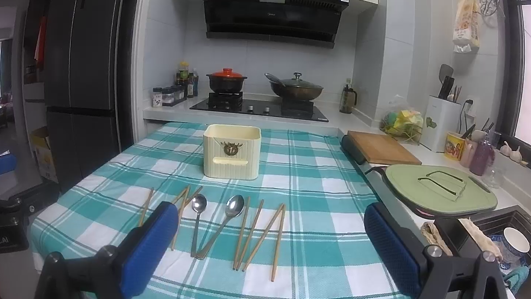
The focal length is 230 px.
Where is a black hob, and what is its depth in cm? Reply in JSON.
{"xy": [218, 103], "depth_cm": 129.8}
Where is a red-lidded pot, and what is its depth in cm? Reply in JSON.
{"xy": [226, 81], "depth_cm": 126.6}
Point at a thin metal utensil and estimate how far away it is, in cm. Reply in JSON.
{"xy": [234, 205], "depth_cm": 49.2}
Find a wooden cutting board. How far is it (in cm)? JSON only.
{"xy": [379, 147], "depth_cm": 77.2}
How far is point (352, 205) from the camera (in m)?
0.552
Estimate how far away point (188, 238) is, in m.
0.389
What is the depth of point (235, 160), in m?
0.621
